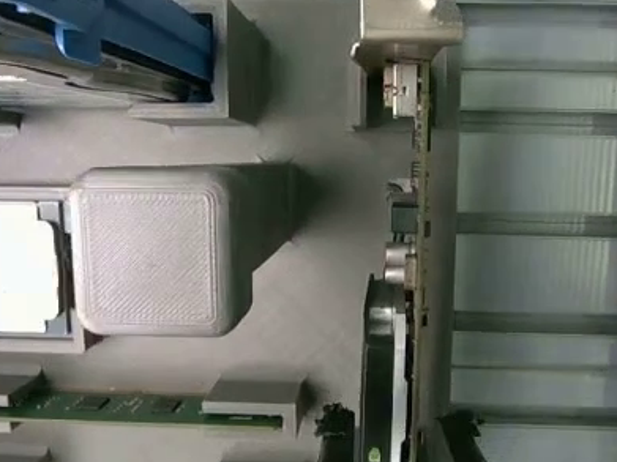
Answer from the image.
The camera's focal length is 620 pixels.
Input: Give an estimate of the distance between the grey holder at 308,259 and pixel 218,428.
A) 72 mm
B) 34 mm
C) 329 mm
D) 154 mm
Output: A
Input: How far into the scene is pixel 603,120, counting from the camera?
A) 227 mm
B) 421 mm
Output: A
Input: For this image, determine the depth of the grey holder at 308,259.
A) 497 mm
B) 246 mm
Output: B
Input: Order pixel 385,437 and pixel 305,141 by distance to the camera: which is closest?
A) pixel 385,437
B) pixel 305,141
Output: A
Input: please estimate depth for pixel 463,377
A) 463 mm
B) 249 mm
Output: B
Input: distance from camera to pixel 218,428?
A) 124 mm
B) 230 mm
Output: B
